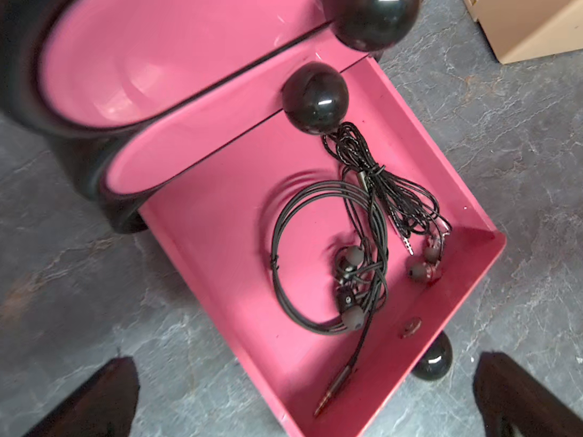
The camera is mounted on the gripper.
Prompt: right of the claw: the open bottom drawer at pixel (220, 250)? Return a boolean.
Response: false

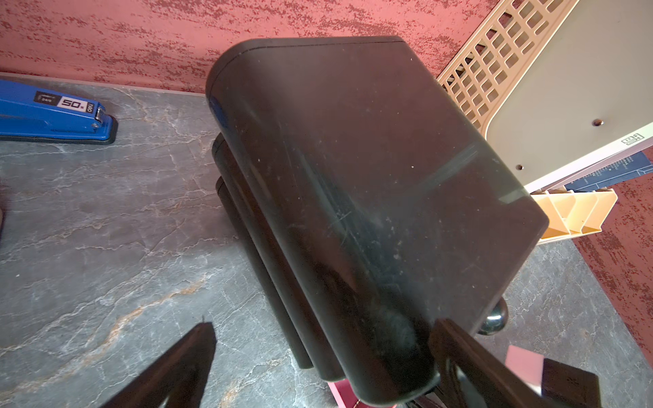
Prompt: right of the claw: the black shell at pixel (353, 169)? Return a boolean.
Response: true

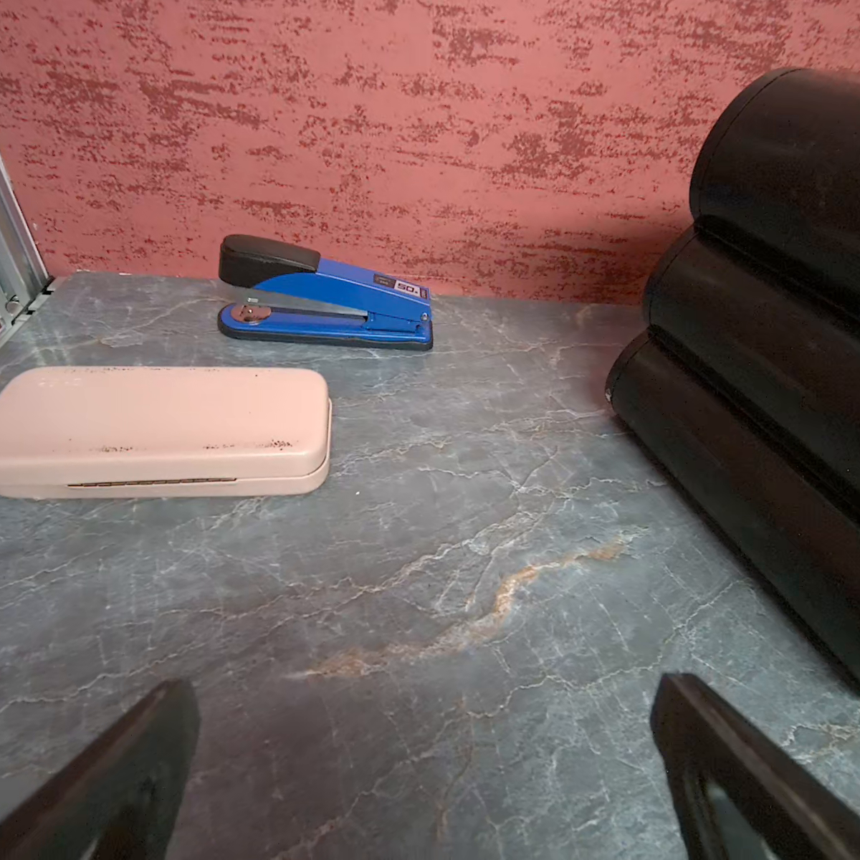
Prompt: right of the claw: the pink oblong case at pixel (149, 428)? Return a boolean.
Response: false

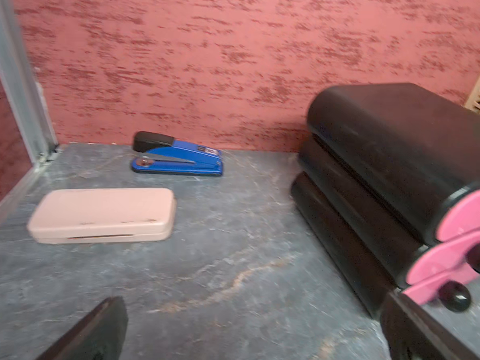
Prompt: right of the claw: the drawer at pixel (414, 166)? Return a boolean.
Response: true

